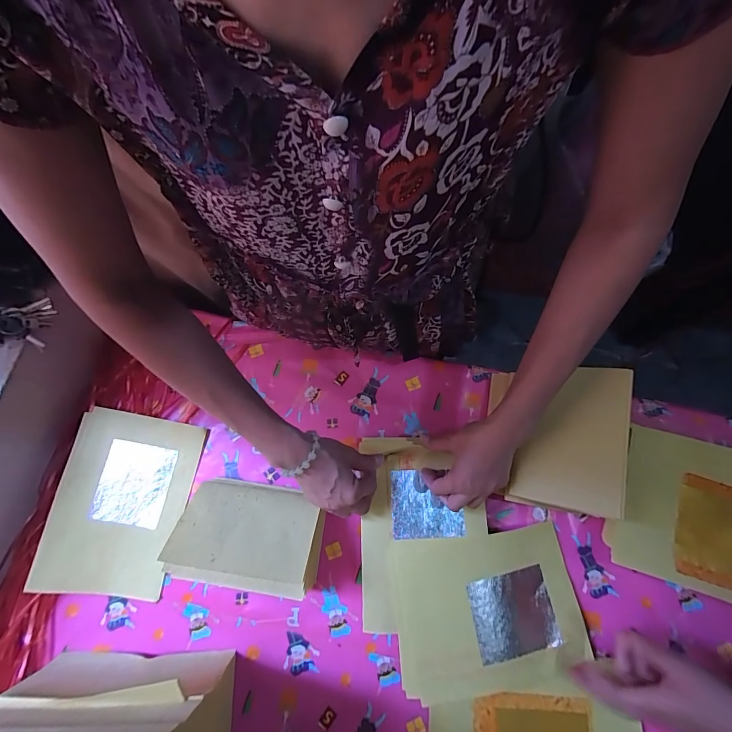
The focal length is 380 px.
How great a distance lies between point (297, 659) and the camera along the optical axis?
486 mm

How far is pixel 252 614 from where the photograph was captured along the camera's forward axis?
1.649 feet

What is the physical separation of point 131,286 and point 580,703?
66.0 centimetres

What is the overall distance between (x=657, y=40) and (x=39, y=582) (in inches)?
30.78

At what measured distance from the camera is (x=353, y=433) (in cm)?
55.8

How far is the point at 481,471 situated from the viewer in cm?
41.5

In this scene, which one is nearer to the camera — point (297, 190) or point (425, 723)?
point (297, 190)

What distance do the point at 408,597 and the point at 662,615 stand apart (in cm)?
32.5

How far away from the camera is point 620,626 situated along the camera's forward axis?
47.6 centimetres

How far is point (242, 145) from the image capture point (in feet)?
0.655

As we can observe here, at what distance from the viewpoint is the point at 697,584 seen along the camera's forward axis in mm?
438

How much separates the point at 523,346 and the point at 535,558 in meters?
0.997

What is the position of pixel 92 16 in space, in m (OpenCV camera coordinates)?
(-0.118, -0.150, 0.163)

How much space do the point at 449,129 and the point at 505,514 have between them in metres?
0.473

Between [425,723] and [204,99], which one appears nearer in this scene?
[204,99]

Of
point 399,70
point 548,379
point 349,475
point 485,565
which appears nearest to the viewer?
point 399,70

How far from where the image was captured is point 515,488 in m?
0.450

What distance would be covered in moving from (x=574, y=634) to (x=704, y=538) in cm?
19.3

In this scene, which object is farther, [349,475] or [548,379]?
[349,475]

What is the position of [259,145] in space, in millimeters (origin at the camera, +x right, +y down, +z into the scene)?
(-57, -119, 204)

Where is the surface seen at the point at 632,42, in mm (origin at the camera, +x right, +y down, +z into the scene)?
(139, -169, 198)

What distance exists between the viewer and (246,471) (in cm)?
55.1

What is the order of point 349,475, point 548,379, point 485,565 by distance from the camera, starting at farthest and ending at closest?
1. point 485,565
2. point 349,475
3. point 548,379
